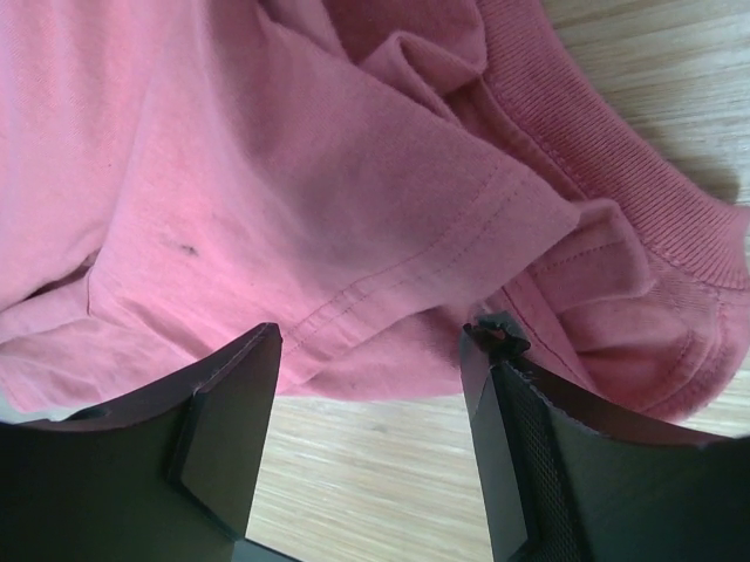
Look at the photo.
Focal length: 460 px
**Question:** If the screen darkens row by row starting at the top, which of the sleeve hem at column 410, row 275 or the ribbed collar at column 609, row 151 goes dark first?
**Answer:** the ribbed collar

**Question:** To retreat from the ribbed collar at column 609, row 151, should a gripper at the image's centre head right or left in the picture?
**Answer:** left

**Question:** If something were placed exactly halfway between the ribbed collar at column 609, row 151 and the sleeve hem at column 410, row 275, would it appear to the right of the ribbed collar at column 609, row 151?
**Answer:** no

